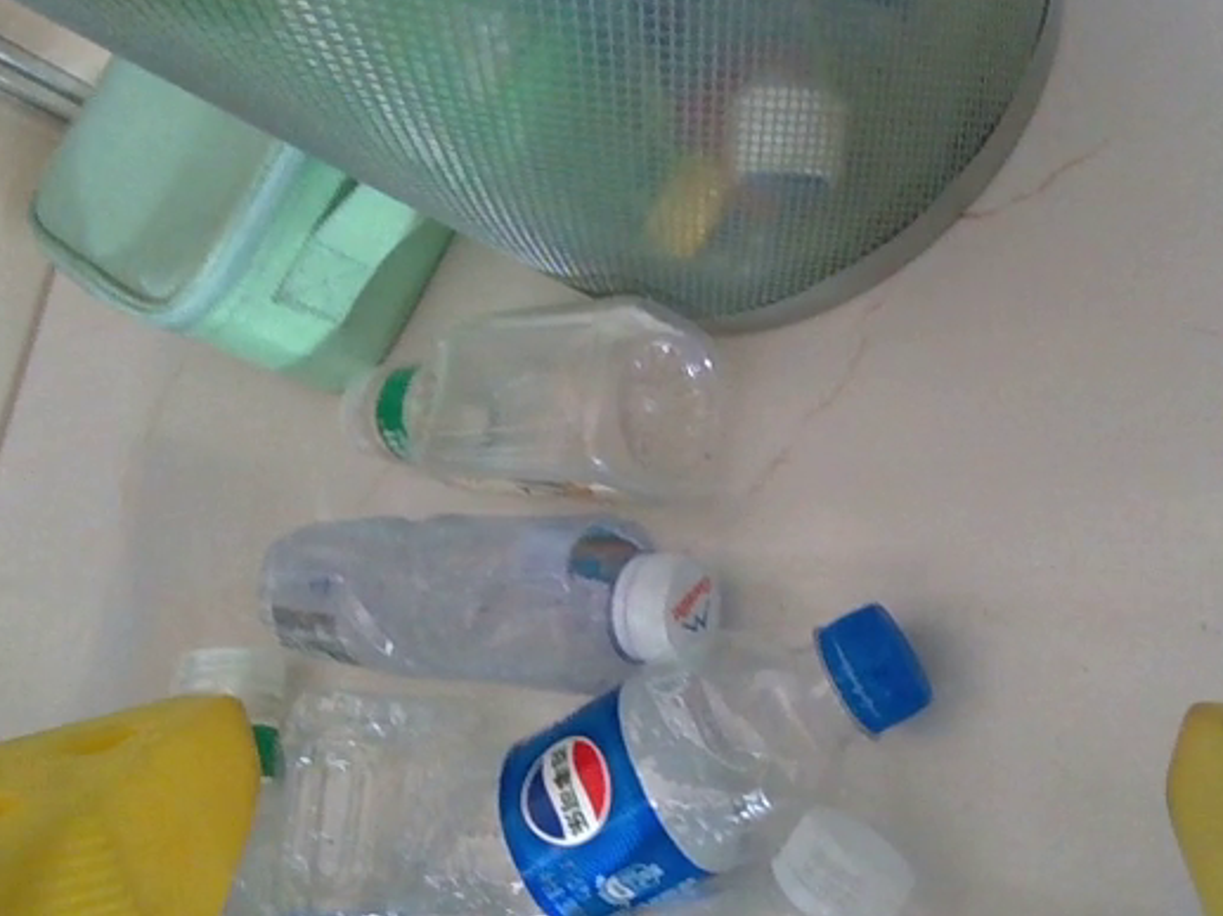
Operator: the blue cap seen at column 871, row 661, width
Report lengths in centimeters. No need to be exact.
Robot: 2 cm.
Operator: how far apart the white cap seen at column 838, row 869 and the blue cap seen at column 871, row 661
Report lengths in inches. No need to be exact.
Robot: 2 in.
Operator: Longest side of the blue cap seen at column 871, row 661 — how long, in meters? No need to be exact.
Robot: 0.03 m.
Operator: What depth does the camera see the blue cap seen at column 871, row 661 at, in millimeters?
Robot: 232 mm.
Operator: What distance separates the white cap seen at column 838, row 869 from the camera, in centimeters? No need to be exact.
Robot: 21 cm.
